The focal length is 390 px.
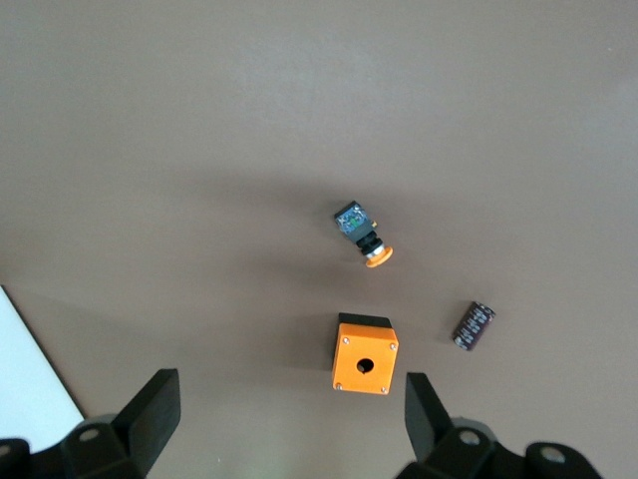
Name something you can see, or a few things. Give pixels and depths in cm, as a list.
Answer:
- orange box (366, 356): 47.8 cm

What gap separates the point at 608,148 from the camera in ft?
1.54

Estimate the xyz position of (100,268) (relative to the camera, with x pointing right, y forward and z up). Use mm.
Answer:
(-293, 507, -37)

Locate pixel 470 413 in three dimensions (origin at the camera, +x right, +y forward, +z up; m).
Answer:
(0.224, 0.578, -0.260)

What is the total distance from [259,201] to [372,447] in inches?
16.40

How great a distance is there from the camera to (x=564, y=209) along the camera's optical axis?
0.49 meters

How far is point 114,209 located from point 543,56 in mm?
547

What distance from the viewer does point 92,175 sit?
47.2 cm

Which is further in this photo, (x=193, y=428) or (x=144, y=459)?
(x=193, y=428)

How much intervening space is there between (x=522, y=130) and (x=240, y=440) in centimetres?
58.6

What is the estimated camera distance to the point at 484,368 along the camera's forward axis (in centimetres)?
55.5

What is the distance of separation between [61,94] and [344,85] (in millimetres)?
331

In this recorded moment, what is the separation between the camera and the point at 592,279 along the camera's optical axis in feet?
1.70

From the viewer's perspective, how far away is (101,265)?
50.6cm

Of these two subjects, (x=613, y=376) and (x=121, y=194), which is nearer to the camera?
(x=121, y=194)

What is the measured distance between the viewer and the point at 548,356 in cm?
55.0

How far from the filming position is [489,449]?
10.1 cm
